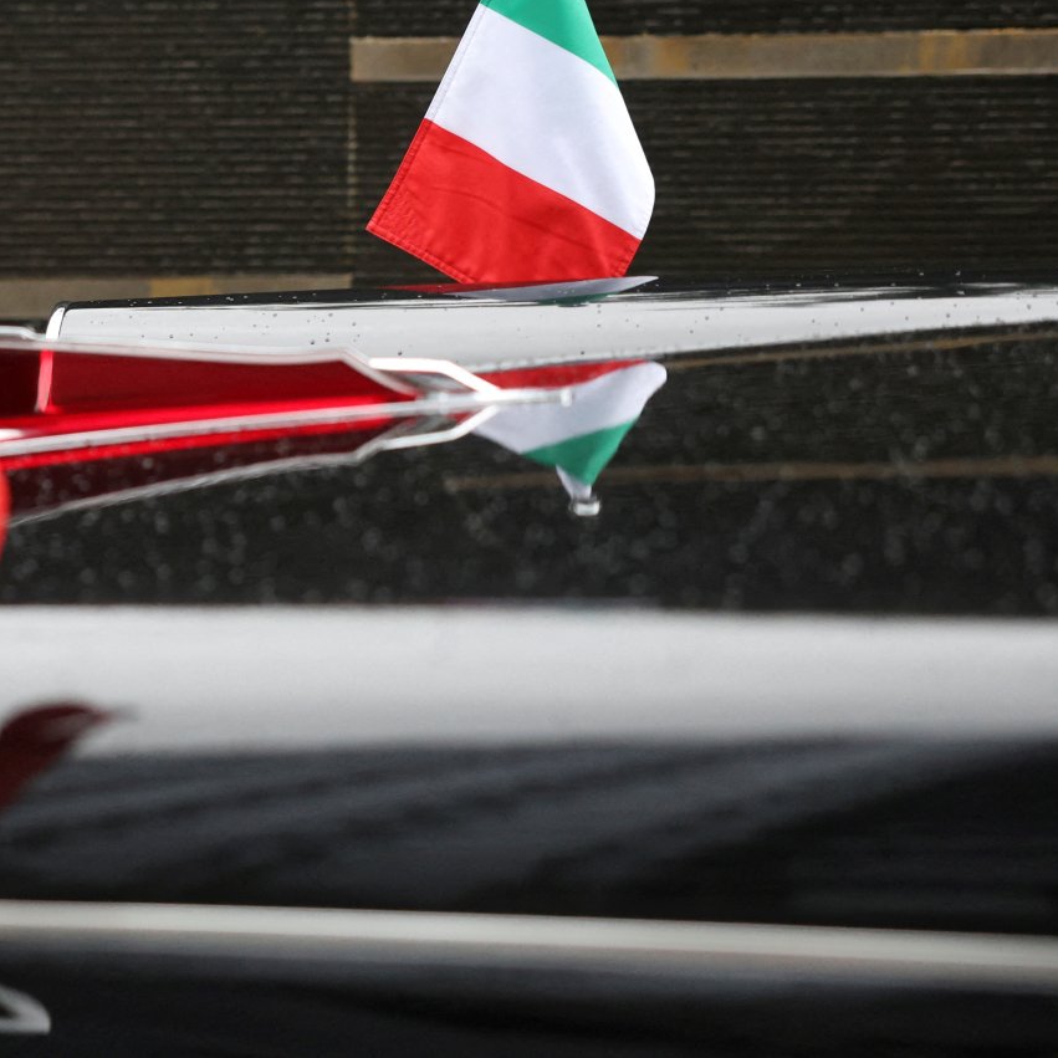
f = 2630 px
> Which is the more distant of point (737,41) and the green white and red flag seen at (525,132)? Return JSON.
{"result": "point (737,41)"}
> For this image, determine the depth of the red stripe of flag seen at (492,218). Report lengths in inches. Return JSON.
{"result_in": 79.3}
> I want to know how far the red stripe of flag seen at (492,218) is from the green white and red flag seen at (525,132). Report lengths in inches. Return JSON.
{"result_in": 2.7}
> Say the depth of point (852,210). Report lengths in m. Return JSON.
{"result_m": 2.843}
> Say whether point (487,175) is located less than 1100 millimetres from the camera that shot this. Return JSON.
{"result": false}
